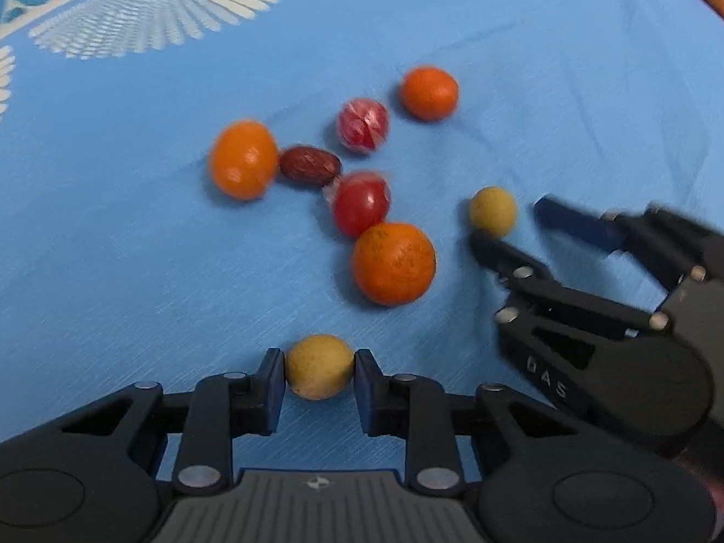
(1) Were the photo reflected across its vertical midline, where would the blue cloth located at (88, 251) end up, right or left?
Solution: right
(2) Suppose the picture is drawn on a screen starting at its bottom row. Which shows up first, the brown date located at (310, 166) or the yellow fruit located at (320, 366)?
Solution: the yellow fruit
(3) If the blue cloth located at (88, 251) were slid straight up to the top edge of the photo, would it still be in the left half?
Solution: yes
